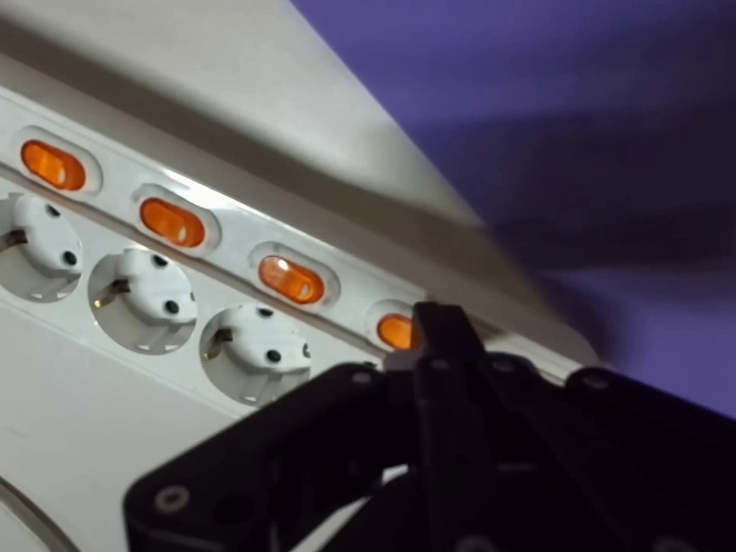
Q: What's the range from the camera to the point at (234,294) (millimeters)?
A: 180 mm, roughly.
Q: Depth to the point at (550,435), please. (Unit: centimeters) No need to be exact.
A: Approximately 10 cm.
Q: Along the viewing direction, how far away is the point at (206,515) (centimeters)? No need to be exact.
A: Depth: 8 cm.
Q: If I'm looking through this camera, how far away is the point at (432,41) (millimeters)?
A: About 182 mm from the camera.
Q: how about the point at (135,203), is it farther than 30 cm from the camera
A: nope
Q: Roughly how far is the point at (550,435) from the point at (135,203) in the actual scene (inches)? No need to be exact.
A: It comes to 6 in.
